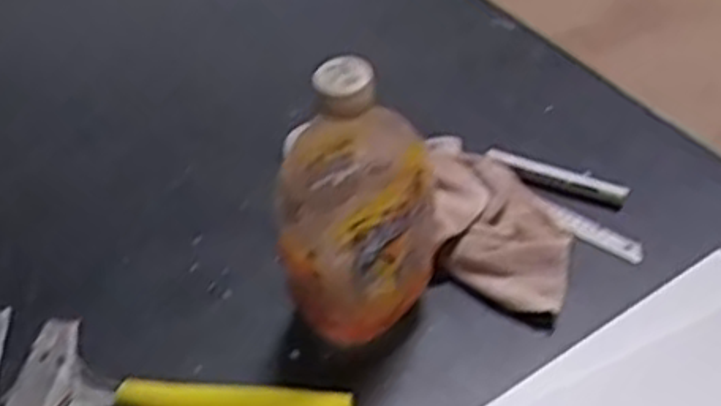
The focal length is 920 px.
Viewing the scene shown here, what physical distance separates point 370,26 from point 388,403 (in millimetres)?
381

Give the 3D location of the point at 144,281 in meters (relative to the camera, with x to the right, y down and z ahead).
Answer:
(-0.150, 0.055, 0.636)

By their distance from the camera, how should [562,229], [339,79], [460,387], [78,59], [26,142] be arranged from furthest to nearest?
1. [78,59]
2. [26,142]
3. [562,229]
4. [460,387]
5. [339,79]

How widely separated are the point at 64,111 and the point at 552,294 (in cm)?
45.8

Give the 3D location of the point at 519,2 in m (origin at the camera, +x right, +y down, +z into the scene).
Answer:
(0.453, -0.571, 2.702)

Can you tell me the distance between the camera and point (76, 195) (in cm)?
70.3

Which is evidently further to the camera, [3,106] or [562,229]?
[3,106]

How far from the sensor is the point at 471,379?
0.59m

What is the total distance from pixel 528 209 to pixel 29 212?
1.236 feet

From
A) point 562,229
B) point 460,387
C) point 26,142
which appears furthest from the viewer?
point 26,142

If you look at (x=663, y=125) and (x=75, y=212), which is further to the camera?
(x=663, y=125)

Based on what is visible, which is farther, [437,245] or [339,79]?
[437,245]

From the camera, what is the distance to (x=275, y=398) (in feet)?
1.77

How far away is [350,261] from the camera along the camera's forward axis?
538 mm

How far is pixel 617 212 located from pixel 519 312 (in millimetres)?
135

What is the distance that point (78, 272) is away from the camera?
0.64m

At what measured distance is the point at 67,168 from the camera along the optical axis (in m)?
0.73

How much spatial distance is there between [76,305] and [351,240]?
0.685ft

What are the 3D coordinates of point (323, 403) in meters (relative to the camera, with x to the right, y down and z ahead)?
(-0.022, 0.118, 0.537)

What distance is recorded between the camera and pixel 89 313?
610 millimetres

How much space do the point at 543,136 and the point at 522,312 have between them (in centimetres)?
22.1

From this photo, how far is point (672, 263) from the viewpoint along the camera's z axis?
66.6 centimetres

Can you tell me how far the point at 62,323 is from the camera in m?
0.59
